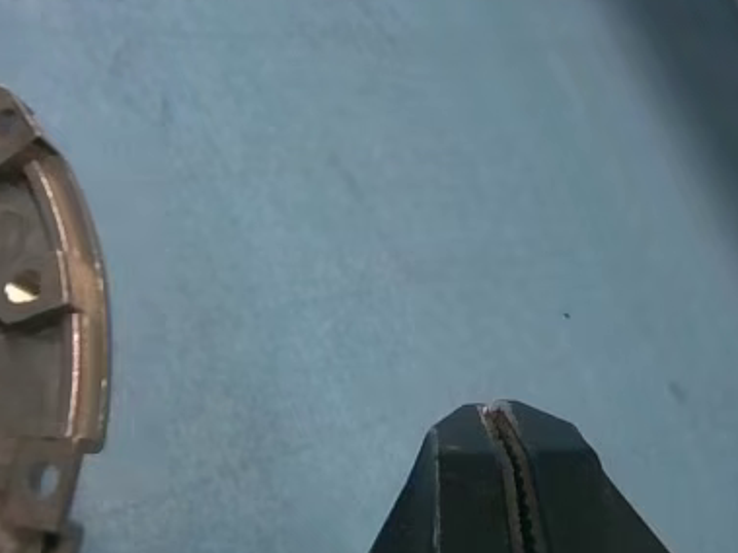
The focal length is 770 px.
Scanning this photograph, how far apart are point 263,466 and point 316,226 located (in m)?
0.08

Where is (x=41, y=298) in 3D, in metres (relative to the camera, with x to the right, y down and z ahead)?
(-0.040, 0.003, 0.097)

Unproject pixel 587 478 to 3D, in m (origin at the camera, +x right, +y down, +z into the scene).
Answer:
(0.021, 0.020, 0.073)

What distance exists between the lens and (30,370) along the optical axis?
94 mm

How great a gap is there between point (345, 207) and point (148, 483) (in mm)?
104

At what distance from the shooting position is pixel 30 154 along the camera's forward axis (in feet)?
0.32

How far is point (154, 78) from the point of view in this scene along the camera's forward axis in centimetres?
22.1

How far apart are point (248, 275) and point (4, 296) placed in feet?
0.35

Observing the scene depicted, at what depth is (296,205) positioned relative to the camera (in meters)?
0.23

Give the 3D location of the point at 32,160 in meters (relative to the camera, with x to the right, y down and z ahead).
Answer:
(-0.041, -0.014, 0.097)

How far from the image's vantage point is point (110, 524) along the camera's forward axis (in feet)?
0.51

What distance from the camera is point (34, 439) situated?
0.09m

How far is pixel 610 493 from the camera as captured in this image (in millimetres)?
71

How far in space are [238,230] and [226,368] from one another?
0.137ft

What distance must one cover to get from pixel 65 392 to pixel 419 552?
4.9 cm

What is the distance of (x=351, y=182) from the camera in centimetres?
24.0

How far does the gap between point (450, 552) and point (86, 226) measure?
67mm

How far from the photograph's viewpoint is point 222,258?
204 millimetres

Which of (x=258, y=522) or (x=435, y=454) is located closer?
(x=435, y=454)

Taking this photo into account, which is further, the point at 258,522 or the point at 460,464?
the point at 258,522
